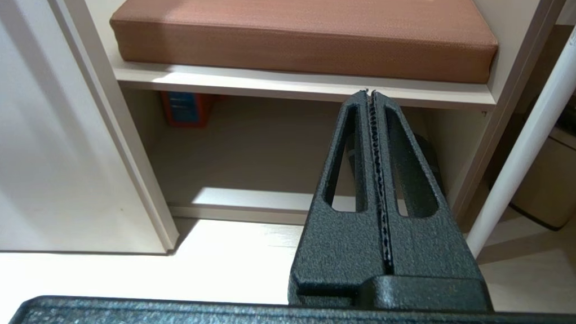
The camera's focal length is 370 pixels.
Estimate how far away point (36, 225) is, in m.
0.759
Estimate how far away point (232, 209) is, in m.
0.898
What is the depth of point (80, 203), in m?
0.716
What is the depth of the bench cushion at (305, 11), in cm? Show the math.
Physical size ≈ 67.6 cm
Endpoints: (127, 0), (486, 23)
Size in the image = √((486 - 127)² + (23 - 0)²) = 360 px
Depth = focal length × physical size / size in the image = 370 × 67.6 / 360 = 69.5 cm
